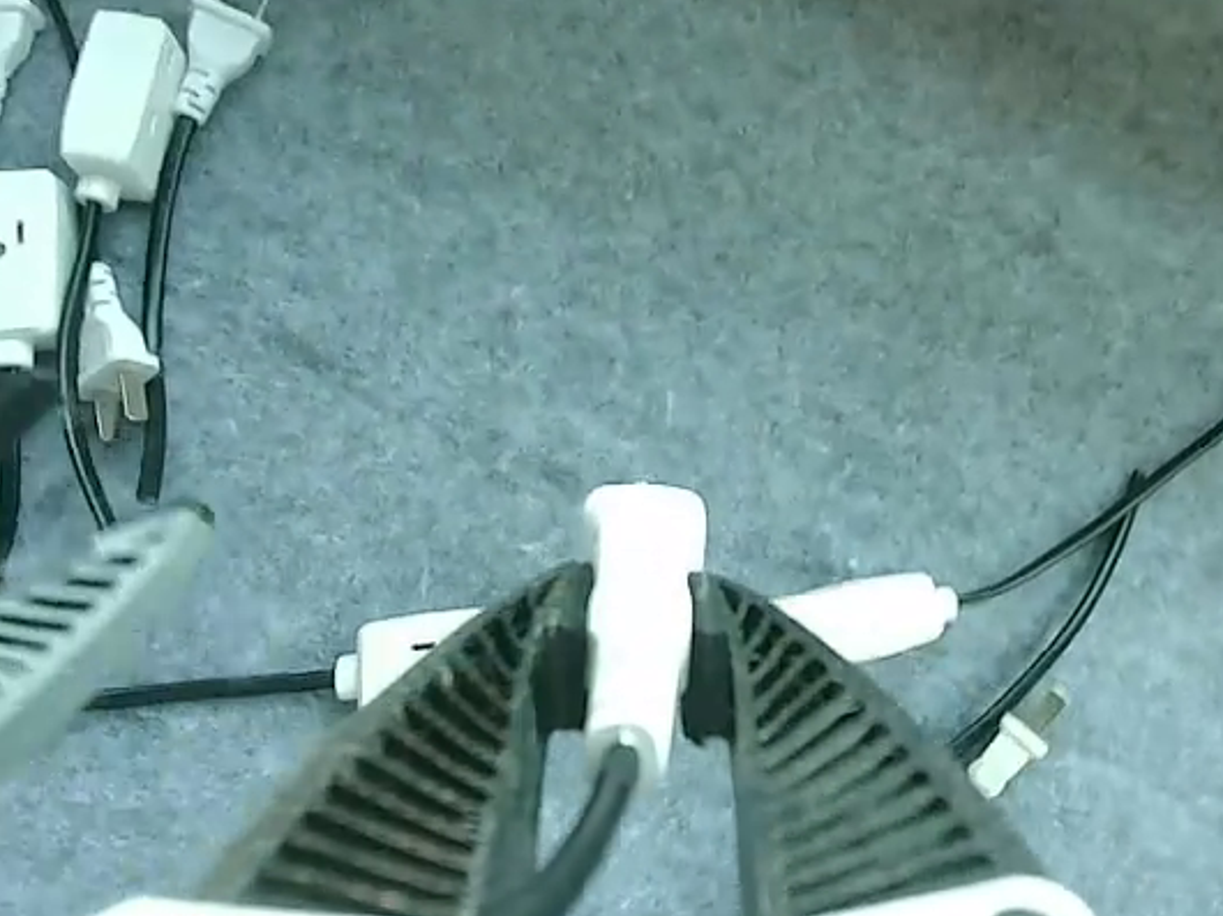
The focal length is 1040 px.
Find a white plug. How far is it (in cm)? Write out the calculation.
Position in the image: (118, 365)
Edges: (82, 350), (155, 355)
Size in pixels = sqrt((155 - 82)^2 + (355 - 350)^2) = 73 px
True size: about 2.1 cm
Distance = focal length * true size / size in pixels = 1040 * 2.1 / 73 = 29.9 cm
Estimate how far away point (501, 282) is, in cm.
33.4
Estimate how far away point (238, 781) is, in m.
0.284
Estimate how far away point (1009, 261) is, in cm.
36.2
